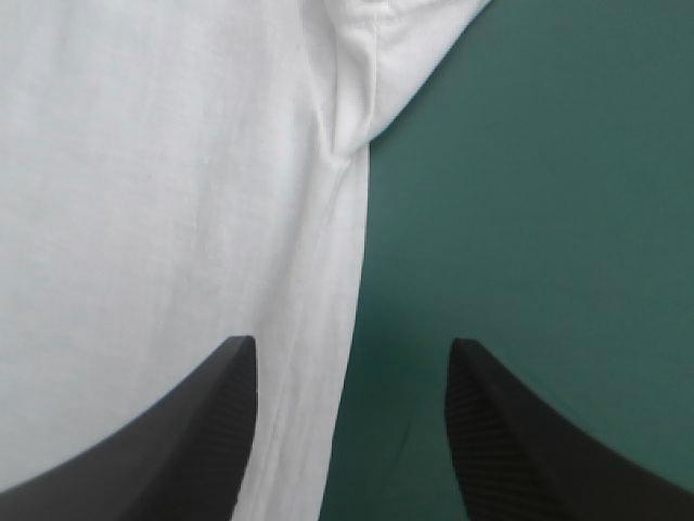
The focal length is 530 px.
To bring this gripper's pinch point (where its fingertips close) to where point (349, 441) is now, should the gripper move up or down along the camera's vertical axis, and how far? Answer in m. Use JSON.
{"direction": "down", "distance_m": 0.043}

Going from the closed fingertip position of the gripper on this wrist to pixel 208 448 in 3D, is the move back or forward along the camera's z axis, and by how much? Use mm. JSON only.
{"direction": "back", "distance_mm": 35}

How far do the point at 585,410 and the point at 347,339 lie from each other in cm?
9.2

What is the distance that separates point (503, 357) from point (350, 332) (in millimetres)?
58

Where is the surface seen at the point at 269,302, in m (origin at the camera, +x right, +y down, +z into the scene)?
(-0.028, 0.024, 0.195)

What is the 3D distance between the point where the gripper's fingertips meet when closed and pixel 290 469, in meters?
0.086

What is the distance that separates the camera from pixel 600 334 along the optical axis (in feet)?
0.667

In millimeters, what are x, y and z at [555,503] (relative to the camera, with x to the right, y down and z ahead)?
(25, 32, 64)

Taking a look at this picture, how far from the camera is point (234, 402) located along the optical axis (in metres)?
0.101

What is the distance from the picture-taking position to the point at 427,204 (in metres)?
0.206

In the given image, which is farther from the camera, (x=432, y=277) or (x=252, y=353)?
(x=432, y=277)

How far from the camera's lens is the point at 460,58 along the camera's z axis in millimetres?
213

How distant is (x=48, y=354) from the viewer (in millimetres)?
192

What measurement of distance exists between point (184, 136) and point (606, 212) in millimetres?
164

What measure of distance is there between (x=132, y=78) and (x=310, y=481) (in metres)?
0.162

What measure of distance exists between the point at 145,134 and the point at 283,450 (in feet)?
0.415

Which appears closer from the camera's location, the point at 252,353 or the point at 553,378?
the point at 252,353

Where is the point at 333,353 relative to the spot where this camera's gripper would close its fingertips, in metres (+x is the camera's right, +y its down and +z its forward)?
(-0.006, 0.011, 0.072)

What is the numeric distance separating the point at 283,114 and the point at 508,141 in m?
0.088

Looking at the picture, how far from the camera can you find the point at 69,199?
0.198m

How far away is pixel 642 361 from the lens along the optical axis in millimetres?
203

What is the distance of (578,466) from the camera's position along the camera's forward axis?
0.238 feet

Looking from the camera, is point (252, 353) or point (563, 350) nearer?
point (252, 353)

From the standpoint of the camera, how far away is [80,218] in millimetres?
198

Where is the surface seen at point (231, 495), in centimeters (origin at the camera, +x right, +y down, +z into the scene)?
(-2.2, 5.0, 10.3)
